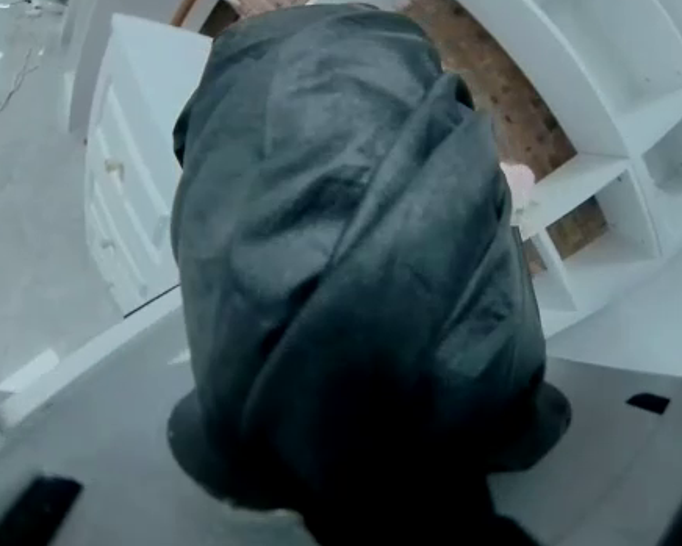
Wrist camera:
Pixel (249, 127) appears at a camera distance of 6.1 centimeters.
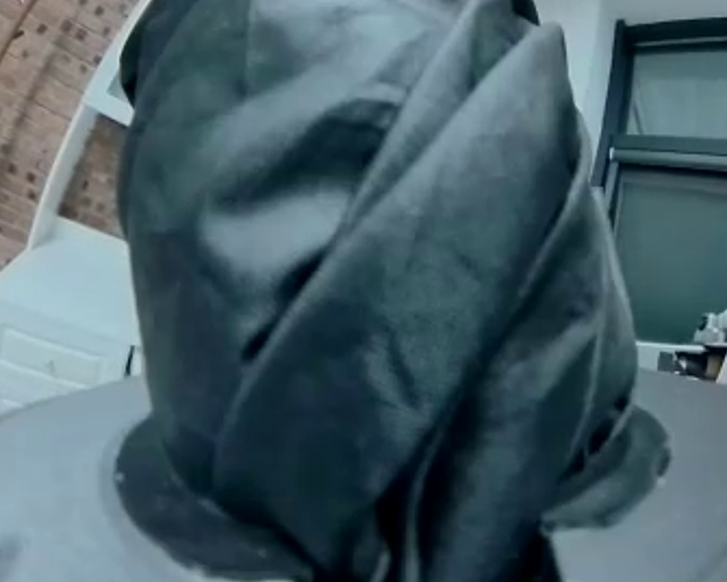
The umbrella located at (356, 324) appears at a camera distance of 5.9 centimeters.
